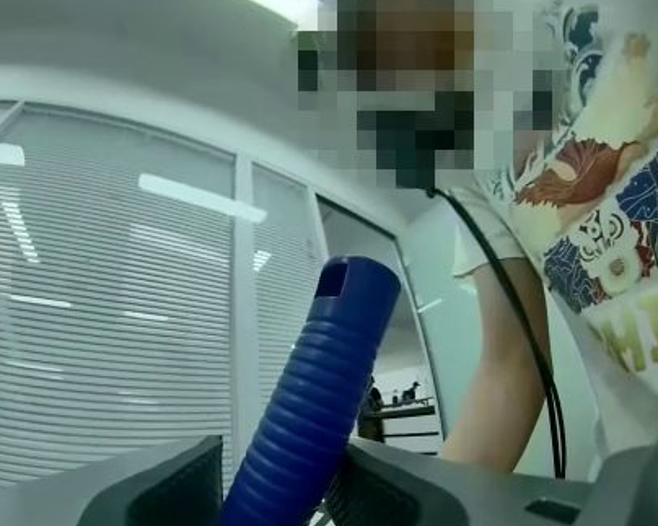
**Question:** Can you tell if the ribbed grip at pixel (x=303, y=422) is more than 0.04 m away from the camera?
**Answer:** Yes.

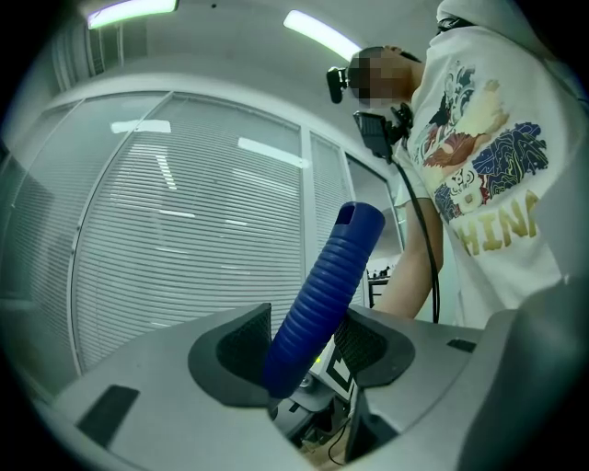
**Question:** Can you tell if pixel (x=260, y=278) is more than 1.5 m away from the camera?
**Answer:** No.

